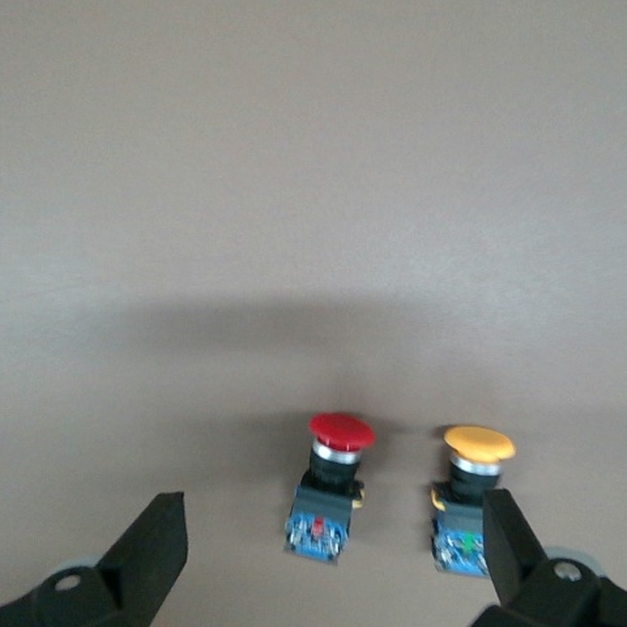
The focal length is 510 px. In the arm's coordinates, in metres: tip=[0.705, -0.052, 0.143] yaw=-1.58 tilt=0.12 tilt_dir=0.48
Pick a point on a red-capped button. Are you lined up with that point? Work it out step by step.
Red-capped button: pixel (340, 431)
Where the gripper would land: (360, 411)
Error right in the image ≈ -0.010 m
Error up in the image ≈ -0.006 m
Image right, in the arm's axes = (cos(yaw), sin(yaw)) = (cos(-1.58), sin(-1.58)) = (-0.009, -1.000)
Image up, in the arm's axes = (-sin(yaw), cos(yaw)) = (1.000, -0.009)
Move = error right × image right + error up × image up = -0.010 × (-0.009, -1.000) + (-0.006) × (1.000, -0.009) = (-0.006, 0.010) m
Target = tip + move = (0.705, -0.052) + (-0.006, 0.010) = (0.699, -0.042) m
Length of the move = √((-0.006)² + 0.010²) = 0.012 m
Lined up (within 0.02 m)? 0.012 < 0.02, so yes
